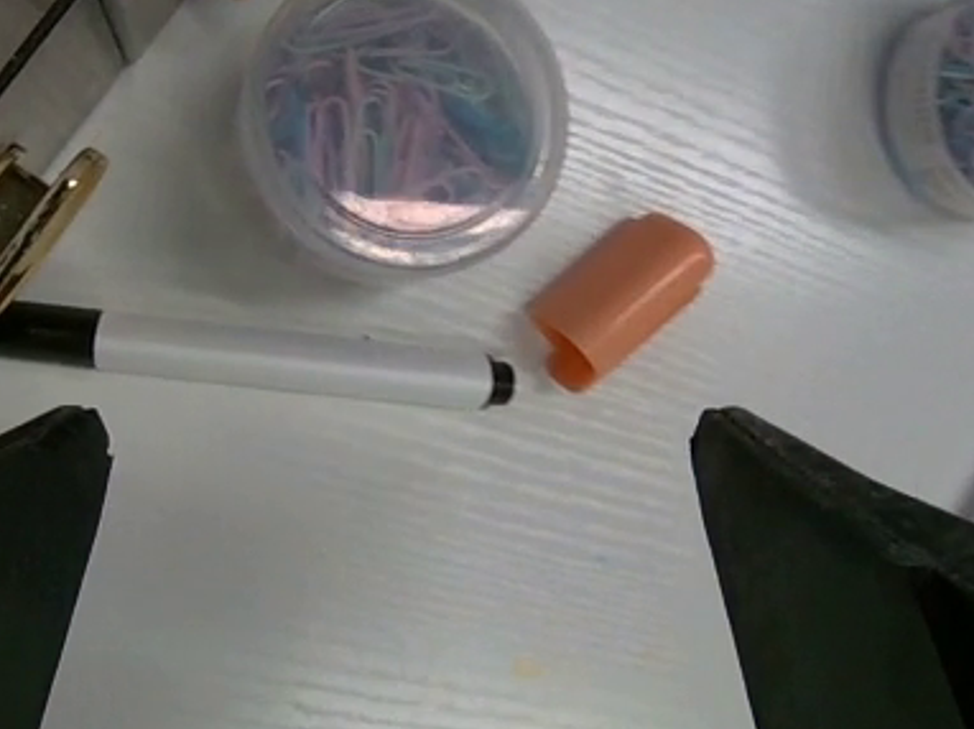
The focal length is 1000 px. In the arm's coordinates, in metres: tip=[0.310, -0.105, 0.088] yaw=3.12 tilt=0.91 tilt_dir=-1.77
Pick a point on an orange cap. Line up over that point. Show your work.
Orange cap: pixel (623, 299)
Spot straight below the gripper: (337, 391)
Gap right in the image ≈ 0.062 m
Gap up in the image ≈ 0.019 m
Image right, in the arm's axes = (cos(yaw), sin(yaw)) = (cos(3.12), sin(3.12)) = (-1.000, 0.022)
Image up, in the arm's axes = (-sin(yaw), cos(yaw)) = (-0.022, -1.000)
Move = gap right × image right + gap up × image up = 0.062 × (-1.000, 0.022) + 0.019 × (-0.022, -1.000) = (-0.062, -0.018) m
Target = tip + move = (0.310, -0.105) + (-0.062, -0.018) = (0.248, -0.123) m
Length of the move = √((-0.062)² + (-0.018)²) = 0.065 m
Lined up before the move (within 0.02 m)? 0.065 ≥ 0.02, so no
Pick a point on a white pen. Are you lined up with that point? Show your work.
White pen: pixel (225, 350)
Spot straight below the gripper: (337, 391)
Gap right in the image ≈ -0.024 m
Gap up in the image ≈ 0.009 m
Image right, in the arm's axes = (cos(yaw), sin(yaw)) = (cos(3.12), sin(3.12)) = (-1.000, 0.022)
Image up, in the arm's axes = (-sin(yaw), cos(yaw)) = (-0.022, -1.000)
Move = gap right × image right + gap up × image up = -0.024 × (-1.000, 0.022) + 0.009 × (-0.022, -1.000) = (0.024, -0.010) m
Target = tip + move = (0.310, -0.105) + (0.024, -0.010) = (0.334, -0.115) m
Length of the move = √(0.024² + (-0.010)²) = 0.026 m
Lined up (within 0.02 m)? 0.026 ≥ 0.02, so no
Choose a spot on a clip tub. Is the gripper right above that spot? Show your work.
Clip tub: pixel (404, 113)
Spot straight below the gripper: (337, 391)
Gap right in the image ≈ 0.008 m
Gap up in the image ≈ 0.054 m
Image right, in the arm's axes = (cos(yaw), sin(yaw)) = (cos(3.12), sin(3.12)) = (-1.000, 0.022)
Image up, in the arm's axes = (-sin(yaw), cos(yaw)) = (-0.022, -1.000)
Move = gap right × image right + gap up × image up = 0.008 × (-1.000, 0.022) + 0.054 × (-0.022, -1.000) = (-0.009, -0.054) m
Target = tip + move = (0.310, -0.105) + (-0.009, -0.054) = (0.301, -0.159) m
Length of the move = √((-0.009)² + (-0.054)²) = 0.055 m
Lined up (within 0.02 m)? 0.055 ≥ 0.02, so no
